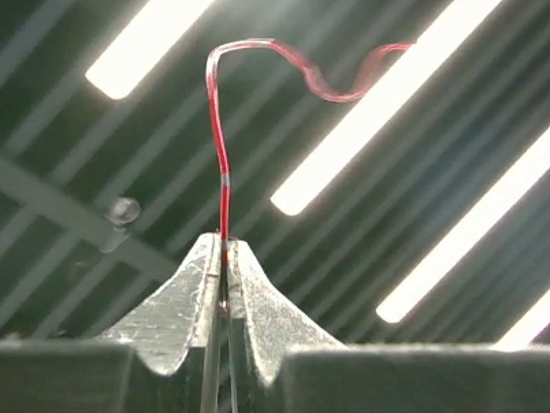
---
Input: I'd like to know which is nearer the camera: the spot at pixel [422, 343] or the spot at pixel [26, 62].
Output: spot at pixel [26, 62]
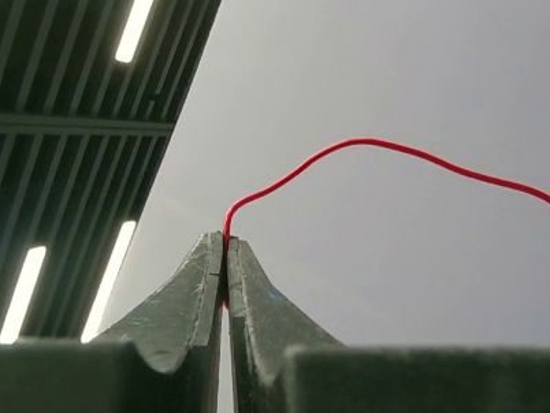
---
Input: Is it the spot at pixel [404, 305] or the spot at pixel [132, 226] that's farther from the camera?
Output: spot at pixel [132, 226]
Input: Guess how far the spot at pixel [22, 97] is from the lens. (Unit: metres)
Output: 1.86
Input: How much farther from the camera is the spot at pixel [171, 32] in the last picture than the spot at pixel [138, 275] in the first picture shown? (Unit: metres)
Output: 0.70
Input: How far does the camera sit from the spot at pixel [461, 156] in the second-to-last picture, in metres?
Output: 2.16
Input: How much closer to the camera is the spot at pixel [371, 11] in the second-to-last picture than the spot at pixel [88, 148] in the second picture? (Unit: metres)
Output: 0.60
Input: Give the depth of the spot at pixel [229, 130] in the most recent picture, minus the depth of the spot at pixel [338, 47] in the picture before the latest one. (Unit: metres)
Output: -1.06
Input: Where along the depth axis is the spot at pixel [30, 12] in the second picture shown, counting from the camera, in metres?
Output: 1.78
